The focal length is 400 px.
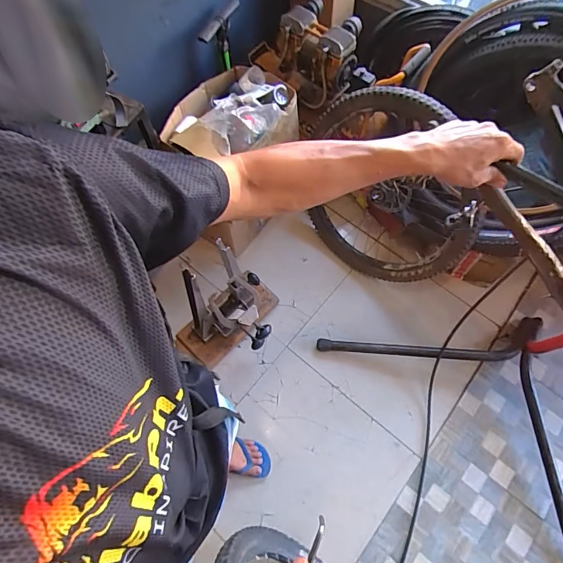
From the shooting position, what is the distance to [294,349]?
1457 millimetres

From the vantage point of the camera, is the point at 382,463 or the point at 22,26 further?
the point at 382,463

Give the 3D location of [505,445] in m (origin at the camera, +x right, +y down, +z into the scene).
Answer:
(0.750, 0.549, 1.334)

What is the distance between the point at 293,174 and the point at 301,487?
3.811 ft

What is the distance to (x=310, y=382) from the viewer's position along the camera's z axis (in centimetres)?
141.5

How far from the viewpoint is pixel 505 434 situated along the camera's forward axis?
53.13 inches

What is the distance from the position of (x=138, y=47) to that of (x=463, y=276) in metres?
1.38

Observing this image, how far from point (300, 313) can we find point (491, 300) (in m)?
0.73

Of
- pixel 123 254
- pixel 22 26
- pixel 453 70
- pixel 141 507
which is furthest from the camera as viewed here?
pixel 453 70

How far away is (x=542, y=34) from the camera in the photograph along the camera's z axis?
3.536 ft

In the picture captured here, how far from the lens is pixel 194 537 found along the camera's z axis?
0.53 metres

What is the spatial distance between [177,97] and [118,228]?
121.6 cm

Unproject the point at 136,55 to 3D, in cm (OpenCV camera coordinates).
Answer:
(-41.6, -65.1, 113.1)

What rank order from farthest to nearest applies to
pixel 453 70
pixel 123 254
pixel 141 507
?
pixel 453 70 → pixel 141 507 → pixel 123 254

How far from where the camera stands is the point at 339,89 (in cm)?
140.6

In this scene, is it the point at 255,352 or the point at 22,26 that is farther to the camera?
the point at 255,352

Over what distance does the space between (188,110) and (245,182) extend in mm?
1031

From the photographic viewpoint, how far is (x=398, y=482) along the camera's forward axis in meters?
1.29

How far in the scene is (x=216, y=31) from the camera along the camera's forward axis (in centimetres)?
121.8

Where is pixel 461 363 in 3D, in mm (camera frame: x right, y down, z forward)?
(640, 288, 1409)

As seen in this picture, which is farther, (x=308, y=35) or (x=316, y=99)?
(x=316, y=99)

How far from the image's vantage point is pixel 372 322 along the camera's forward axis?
4.812ft

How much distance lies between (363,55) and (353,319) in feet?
3.36
